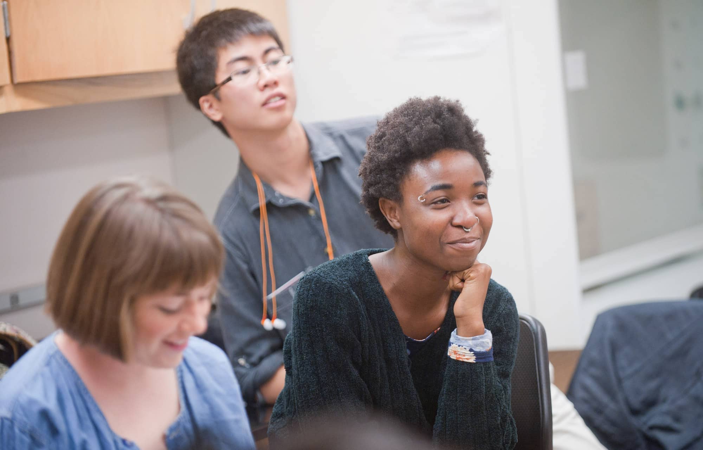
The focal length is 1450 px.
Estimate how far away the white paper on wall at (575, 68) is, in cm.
467.9
